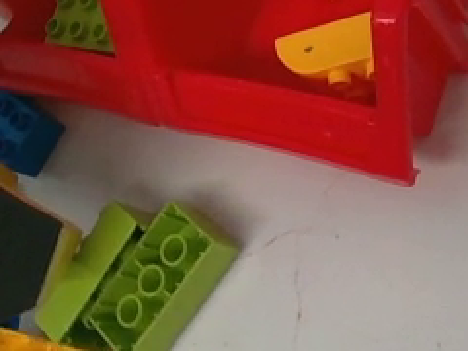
- length (the green brick seen at (172,270)): 2.7 inches
- the green brick seen at (172,270) - width: 1.6 inches
